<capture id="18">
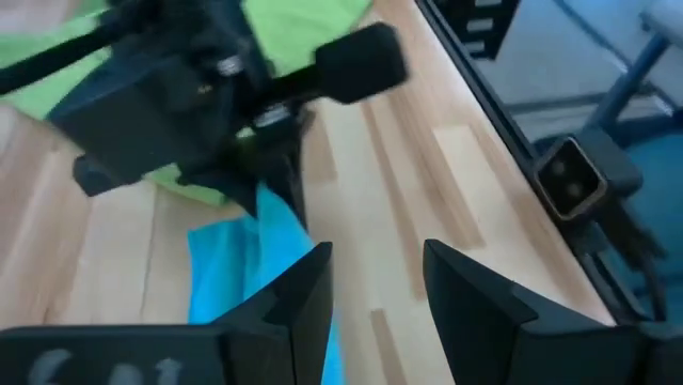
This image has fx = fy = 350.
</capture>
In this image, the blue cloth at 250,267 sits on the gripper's left.
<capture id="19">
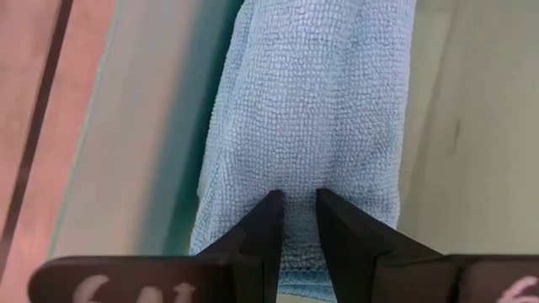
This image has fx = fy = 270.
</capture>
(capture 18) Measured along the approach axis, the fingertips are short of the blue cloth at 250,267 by 9 cm.
